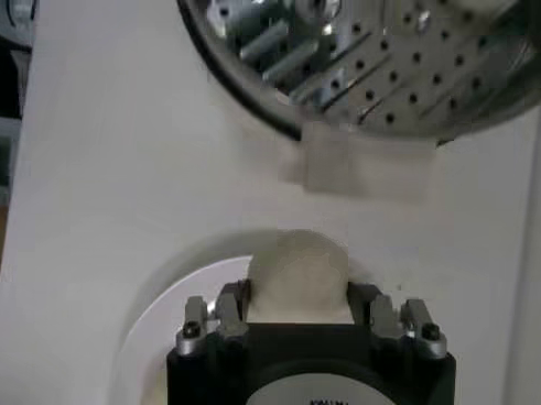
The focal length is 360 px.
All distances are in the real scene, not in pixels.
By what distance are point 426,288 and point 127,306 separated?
0.349 meters

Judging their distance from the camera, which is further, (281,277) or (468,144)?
(468,144)

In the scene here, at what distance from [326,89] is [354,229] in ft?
0.658

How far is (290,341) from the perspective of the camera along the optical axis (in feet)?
0.493

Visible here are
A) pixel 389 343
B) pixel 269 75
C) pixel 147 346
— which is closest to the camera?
pixel 389 343

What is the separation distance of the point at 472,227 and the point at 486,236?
2.2 cm

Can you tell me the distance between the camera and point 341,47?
0.878 feet

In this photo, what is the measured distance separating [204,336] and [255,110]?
0.160 metres

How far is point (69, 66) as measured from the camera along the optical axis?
402 millimetres

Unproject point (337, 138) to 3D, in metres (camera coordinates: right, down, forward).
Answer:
(0.040, -0.038, 0.214)

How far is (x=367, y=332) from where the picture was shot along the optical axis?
15.6cm

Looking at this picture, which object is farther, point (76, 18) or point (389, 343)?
point (76, 18)

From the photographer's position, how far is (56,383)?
1.306 ft

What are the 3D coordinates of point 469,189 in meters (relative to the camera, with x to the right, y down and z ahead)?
(0.244, -0.015, 0.431)

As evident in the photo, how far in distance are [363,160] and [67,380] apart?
399 mm

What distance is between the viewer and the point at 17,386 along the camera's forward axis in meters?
0.395

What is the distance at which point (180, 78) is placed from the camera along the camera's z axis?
0.409 metres

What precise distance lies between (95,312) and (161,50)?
30.1 cm

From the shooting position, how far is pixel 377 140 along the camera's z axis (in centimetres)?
21.5

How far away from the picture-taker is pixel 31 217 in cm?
39.8

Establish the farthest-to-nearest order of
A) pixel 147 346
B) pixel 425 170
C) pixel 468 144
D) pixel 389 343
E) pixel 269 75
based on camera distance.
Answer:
1. pixel 468 144
2. pixel 147 346
3. pixel 269 75
4. pixel 425 170
5. pixel 389 343

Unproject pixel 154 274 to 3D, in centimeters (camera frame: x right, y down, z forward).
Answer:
(-12.9, 8.1, 40.6)

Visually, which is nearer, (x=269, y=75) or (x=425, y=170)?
(x=425, y=170)
